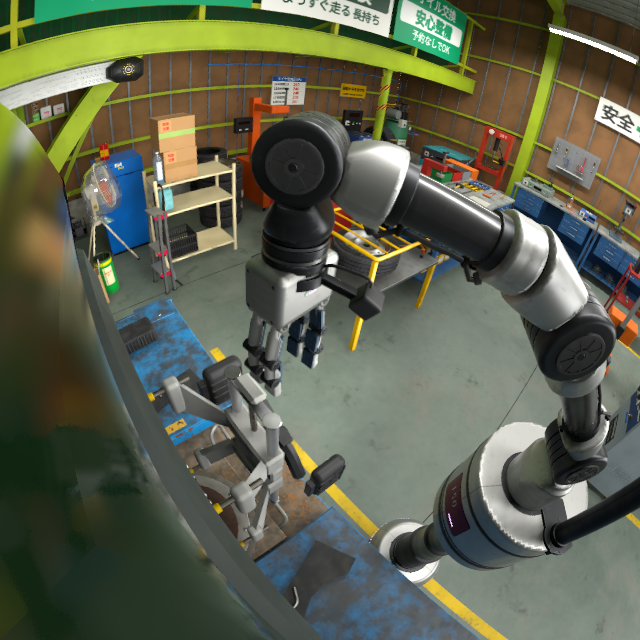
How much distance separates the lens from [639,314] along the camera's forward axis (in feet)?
9.785

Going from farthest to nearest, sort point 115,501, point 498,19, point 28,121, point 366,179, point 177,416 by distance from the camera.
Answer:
1. point 498,19
2. point 28,121
3. point 177,416
4. point 366,179
5. point 115,501

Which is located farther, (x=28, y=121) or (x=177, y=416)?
(x=28, y=121)

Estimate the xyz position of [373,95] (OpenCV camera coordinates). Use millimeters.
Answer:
(1132, -4749, 5858)

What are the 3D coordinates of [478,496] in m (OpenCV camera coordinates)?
(0.329, 0.367, 0.569)

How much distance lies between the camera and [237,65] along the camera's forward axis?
385.3cm

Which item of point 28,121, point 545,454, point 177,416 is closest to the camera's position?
point 545,454

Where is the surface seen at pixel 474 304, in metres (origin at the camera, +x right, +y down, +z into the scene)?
(1.651, -0.166, 3.286)

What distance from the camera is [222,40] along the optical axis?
215.3cm

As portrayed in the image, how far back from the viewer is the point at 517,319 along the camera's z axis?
319.4 cm

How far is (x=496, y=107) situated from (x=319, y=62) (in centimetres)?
340.4

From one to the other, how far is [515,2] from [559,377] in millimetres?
7332

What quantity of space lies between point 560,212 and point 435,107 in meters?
3.358

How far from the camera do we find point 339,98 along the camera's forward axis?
5.408 meters

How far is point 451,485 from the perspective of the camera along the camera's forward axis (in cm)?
71.3

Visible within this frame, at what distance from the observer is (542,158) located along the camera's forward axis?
460.1 centimetres

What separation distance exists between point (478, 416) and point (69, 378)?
8.516ft

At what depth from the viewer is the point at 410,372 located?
2.510 meters

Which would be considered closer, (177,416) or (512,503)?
(512,503)

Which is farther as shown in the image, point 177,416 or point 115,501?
point 177,416

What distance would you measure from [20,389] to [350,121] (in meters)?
6.137

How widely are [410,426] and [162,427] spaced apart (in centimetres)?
212.5

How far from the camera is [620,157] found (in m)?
3.432
